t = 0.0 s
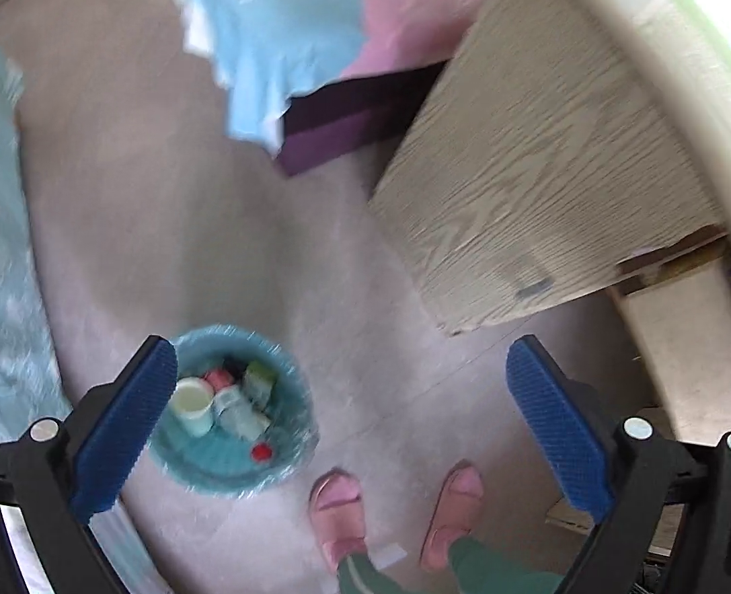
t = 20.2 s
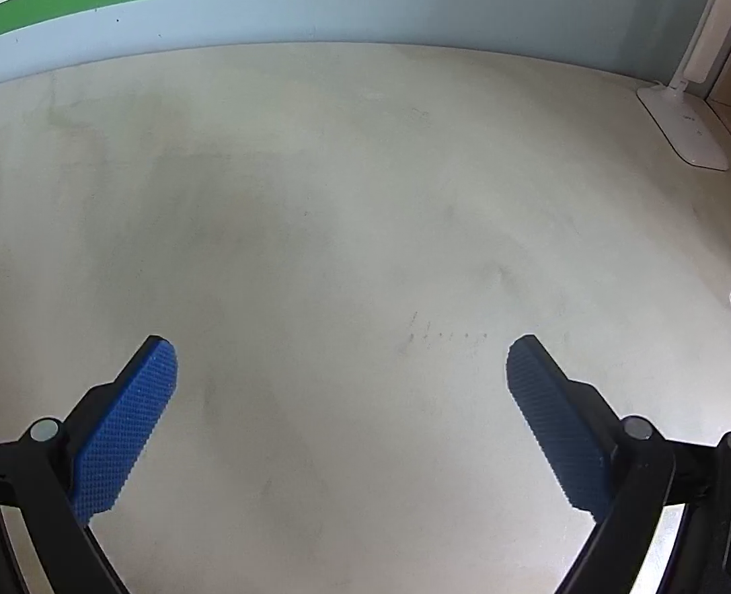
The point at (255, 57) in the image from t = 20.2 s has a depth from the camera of 40.8 centimetres.
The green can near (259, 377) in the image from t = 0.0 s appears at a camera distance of 70.0 centimetres.
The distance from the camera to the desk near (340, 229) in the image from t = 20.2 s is 30.3 centimetres.
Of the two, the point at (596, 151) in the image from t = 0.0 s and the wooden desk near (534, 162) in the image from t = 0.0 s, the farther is the wooden desk near (534, 162) in the image from t = 0.0 s.
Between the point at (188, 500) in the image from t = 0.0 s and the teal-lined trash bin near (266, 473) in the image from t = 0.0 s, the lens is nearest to the teal-lined trash bin near (266, 473) in the image from t = 0.0 s.
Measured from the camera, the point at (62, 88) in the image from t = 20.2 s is 38.0 centimetres away.
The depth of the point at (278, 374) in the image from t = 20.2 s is 25.1 centimetres.
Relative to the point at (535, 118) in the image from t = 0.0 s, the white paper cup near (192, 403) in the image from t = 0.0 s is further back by 21.9 centimetres.
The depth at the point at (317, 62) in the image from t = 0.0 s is 52.2 centimetres.
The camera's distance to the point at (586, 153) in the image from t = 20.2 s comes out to 36.5 centimetres.
